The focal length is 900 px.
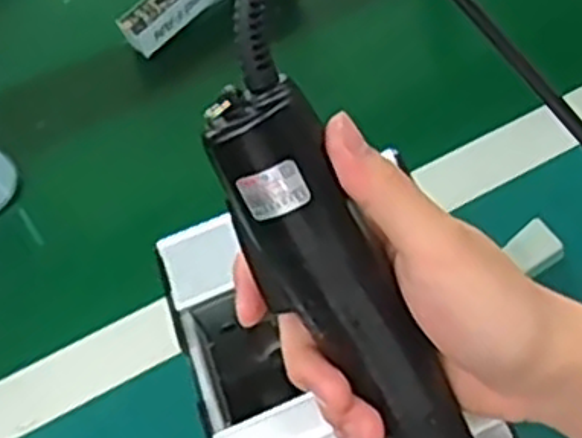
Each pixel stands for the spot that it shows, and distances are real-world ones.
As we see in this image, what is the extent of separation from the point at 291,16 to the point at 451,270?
501 millimetres

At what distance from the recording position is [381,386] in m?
0.345

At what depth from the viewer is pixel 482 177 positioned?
1.921ft

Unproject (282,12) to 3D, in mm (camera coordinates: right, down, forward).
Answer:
(-8, -176, 764)

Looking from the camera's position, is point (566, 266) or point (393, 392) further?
point (566, 266)

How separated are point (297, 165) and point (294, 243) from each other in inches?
1.19

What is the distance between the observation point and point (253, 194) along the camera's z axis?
30.5 centimetres

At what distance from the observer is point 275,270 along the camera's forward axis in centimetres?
32.6

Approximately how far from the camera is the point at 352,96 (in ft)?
2.585

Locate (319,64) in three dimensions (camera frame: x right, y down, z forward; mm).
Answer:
(24, -134, 782)

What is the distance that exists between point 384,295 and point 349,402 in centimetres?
4.0

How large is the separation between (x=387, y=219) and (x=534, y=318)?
0.064 meters

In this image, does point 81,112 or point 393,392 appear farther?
point 81,112

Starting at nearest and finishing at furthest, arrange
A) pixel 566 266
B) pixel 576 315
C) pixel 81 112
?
pixel 576 315 < pixel 566 266 < pixel 81 112

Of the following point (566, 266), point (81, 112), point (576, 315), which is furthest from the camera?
point (81, 112)

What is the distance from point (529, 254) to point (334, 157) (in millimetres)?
281

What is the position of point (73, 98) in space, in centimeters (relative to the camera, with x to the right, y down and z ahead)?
(-16.1, -9.2, 70.1)

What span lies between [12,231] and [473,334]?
47.0 centimetres

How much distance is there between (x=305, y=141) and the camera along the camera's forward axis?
31.0 centimetres

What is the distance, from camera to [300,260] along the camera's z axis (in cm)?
32.0

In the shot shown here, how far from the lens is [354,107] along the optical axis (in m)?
0.790

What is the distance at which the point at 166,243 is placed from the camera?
0.437m
